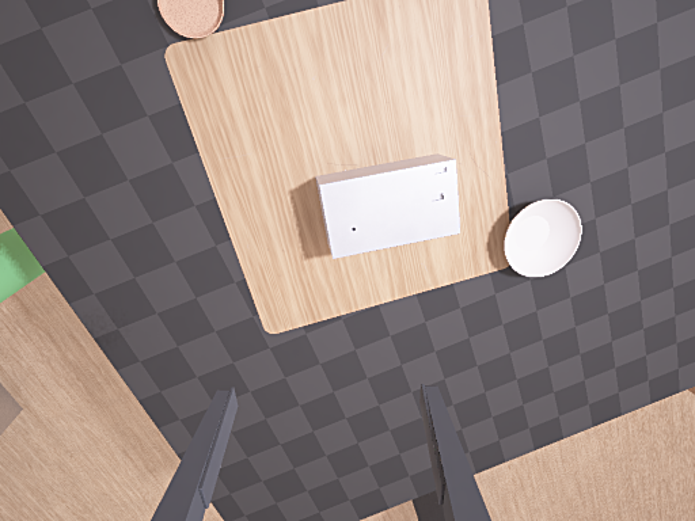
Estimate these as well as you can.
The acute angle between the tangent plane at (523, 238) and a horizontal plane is 1°.
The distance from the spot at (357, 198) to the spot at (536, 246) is 27.0cm.
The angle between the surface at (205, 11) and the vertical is 90°.
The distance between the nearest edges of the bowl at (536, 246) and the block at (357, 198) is 7.4cm.
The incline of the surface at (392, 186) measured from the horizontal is 0°.
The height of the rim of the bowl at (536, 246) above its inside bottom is 2.6cm.
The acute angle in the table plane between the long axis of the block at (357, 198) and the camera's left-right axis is 9°.
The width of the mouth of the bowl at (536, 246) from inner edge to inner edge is 10.0cm.
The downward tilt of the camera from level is 68°.
